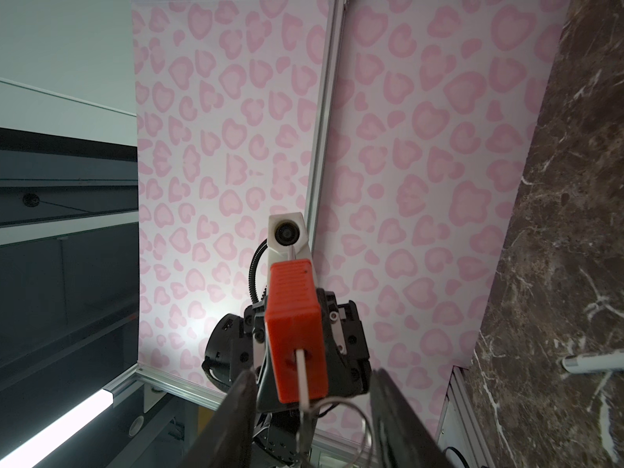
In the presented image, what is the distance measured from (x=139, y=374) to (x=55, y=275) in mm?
2190

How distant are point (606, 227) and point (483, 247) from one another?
0.296m

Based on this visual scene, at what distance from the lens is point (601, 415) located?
246 millimetres

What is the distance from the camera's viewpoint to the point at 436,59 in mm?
532

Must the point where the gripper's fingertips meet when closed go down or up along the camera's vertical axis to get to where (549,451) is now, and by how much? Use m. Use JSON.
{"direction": "down", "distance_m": 0.182}

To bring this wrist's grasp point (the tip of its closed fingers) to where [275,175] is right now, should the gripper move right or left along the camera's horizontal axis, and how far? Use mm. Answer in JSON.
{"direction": "left", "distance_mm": 89}

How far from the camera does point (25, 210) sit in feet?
6.745

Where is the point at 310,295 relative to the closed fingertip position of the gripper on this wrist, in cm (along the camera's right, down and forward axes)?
(0.1, -2.8, 0.9)

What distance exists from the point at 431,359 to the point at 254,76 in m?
0.770

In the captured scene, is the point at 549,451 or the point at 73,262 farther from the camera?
the point at 73,262

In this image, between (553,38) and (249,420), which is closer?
(249,420)

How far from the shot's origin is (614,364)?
0.747 feet

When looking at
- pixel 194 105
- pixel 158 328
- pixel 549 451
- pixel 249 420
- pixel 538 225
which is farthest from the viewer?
pixel 158 328

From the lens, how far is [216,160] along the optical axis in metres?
0.700

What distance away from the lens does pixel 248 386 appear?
9.1 centimetres

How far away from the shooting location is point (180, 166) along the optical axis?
0.732m

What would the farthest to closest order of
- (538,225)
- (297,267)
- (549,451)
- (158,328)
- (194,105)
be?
(158,328), (194,105), (538,225), (549,451), (297,267)

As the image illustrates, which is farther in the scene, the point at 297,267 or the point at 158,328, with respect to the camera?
the point at 158,328

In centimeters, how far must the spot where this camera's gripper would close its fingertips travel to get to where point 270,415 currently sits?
21.7

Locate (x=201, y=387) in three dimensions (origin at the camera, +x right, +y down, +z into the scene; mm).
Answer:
(-348, 454, 824)

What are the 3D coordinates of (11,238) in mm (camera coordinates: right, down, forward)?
(-1586, 21, 1377)

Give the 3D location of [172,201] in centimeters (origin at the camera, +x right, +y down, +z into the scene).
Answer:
(-40.2, -8.7, 75.9)

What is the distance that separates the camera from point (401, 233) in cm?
60.8

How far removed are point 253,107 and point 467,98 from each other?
47.4 cm

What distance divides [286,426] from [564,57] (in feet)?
2.026

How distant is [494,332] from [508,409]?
117mm

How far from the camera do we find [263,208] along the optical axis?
686 mm
